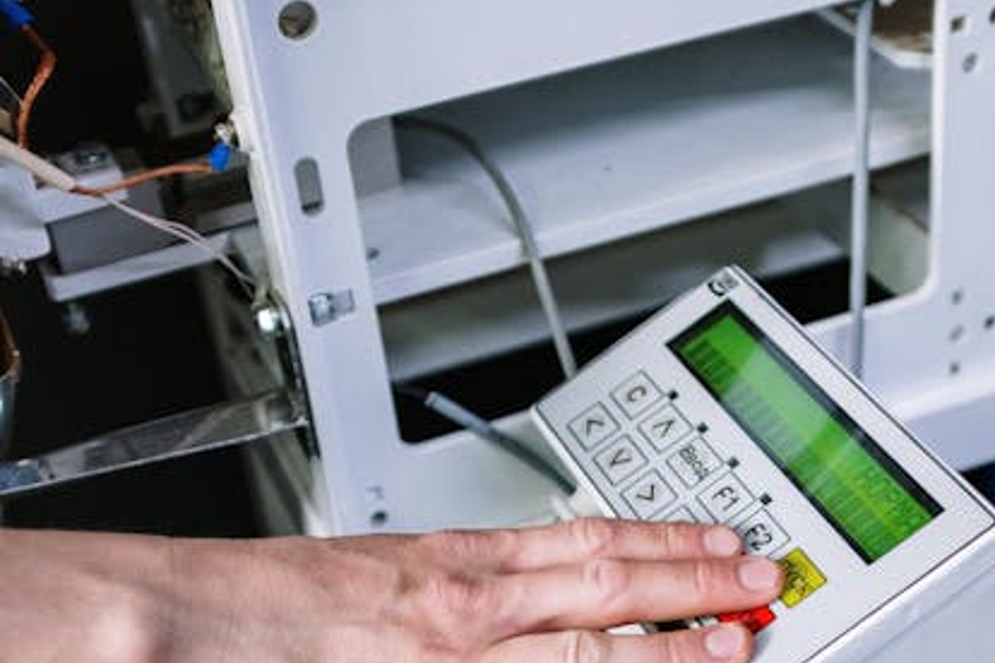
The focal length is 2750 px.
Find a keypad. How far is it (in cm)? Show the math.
Position in the image: (683, 476)
Edges: (590, 404), (820, 587)
Apparent size = sqrt((820 - 590)**2 + (587 - 404)**2) = 294 px
True size ~ 8.8 cm
Depth = focal length * true size / apparent size = 2750 * 8.8 / 294 = 82.3 cm
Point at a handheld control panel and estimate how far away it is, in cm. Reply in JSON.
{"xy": [866, 635], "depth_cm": 75.9}
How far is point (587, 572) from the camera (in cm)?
76.7
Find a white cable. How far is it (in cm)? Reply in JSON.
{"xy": [859, 181], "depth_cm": 84.5}
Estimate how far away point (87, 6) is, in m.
1.070
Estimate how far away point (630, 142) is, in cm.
88.6
